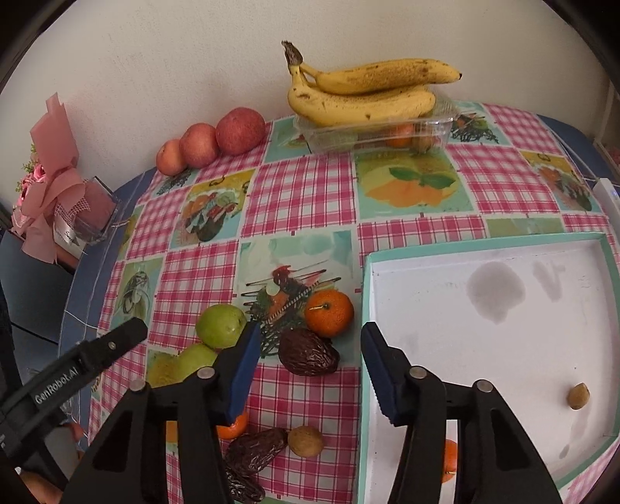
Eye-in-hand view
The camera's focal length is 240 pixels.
> Camera distance of the date located at (256, 450)?
(A) 249 millimeters (B) 131 millimeters
B
> So how far away from us is the white tray located at (426, 310) in this picture?
(A) 82 millimeters (B) 115 millimeters (C) 161 millimeters
C
> Give me the depth of the spot at (284, 151).
(A) 454 millimeters (B) 691 millimeters (C) 1052 millimeters (D) 298 millimeters
D
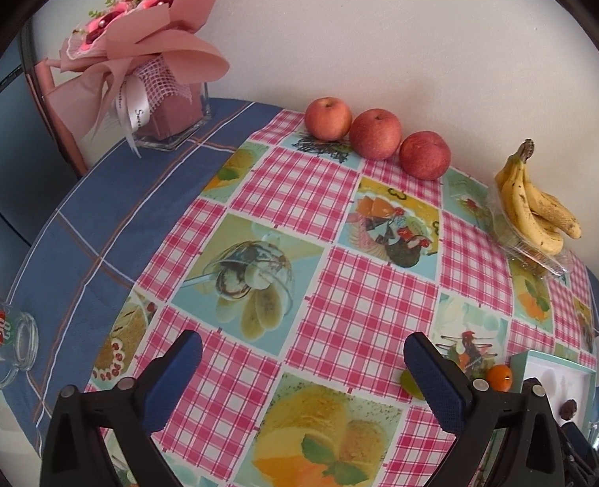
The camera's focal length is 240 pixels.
> Camera distance of the spot at (121, 123)?
(A) 1109 millimeters (B) 112 millimeters (C) 241 millimeters (D) 517 millimeters
C
> So how far away from us is the spot at (475, 246) in this picture?
(A) 148 millimeters (B) 252 millimeters (C) 87 millimeters
B
> Give me the depth of the spot at (297, 313).
(A) 401 millimeters (B) 203 millimeters
B
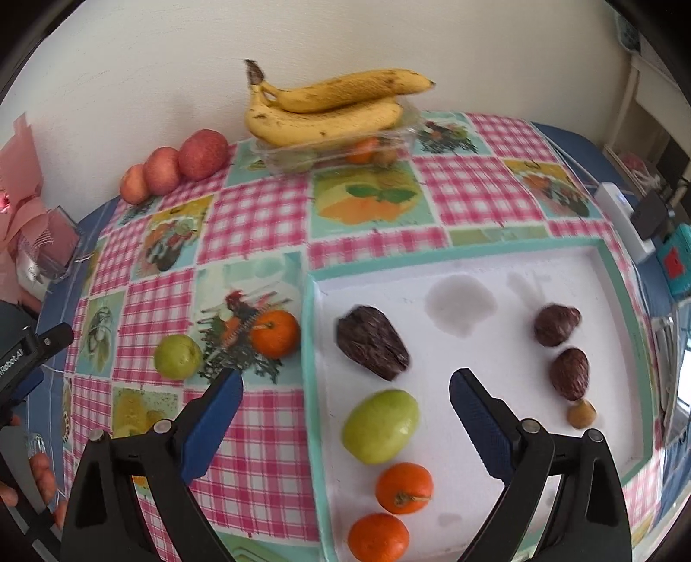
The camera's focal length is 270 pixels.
> Camera distance of the white tray located at (447, 425)?
(A) 153 millimeters (B) 60 millimeters (C) 96 millimeters (D) 38 millimeters
A
> So how far away from us is the spot at (394, 473) in this picture?
(A) 424 millimeters (B) 127 millimeters (C) 232 millimeters
B
> Give me the depth of the green fruit located at (381, 426).
(A) 129 millimeters (B) 65 millimeters
A
